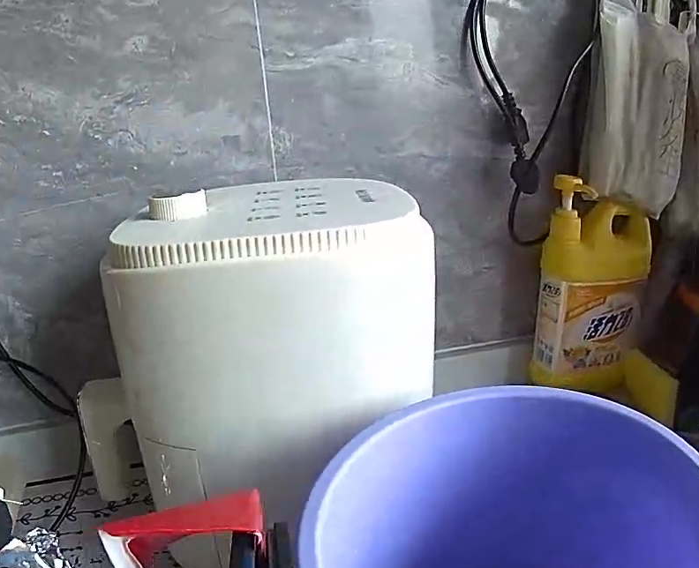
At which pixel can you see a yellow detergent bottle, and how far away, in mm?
(593, 290), 532 mm

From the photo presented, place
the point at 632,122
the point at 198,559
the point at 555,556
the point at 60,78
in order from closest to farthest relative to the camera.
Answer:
the point at 555,556
the point at 198,559
the point at 60,78
the point at 632,122

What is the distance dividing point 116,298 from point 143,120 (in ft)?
0.722

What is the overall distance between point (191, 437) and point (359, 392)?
0.099m

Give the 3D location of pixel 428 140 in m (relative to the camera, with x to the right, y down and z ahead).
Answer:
(0.080, -0.142, 0.518)

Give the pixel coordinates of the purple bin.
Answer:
[527,502]

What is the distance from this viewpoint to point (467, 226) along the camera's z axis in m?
0.557

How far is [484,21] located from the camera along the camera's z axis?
49.3 centimetres

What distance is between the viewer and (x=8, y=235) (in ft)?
1.367

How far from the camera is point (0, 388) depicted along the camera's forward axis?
44.8 centimetres

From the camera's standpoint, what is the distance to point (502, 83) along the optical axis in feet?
1.669

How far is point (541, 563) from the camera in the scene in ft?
0.924

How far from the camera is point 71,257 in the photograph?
0.443m

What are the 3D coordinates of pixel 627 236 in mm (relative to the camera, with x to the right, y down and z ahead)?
(308, -66, 547)

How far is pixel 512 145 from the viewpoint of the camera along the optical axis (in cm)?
54.4

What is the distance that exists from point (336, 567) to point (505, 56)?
1.643 feet

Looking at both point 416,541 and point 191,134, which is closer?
point 416,541

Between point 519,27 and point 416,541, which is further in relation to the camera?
point 519,27

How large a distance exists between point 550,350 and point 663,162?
24.6cm
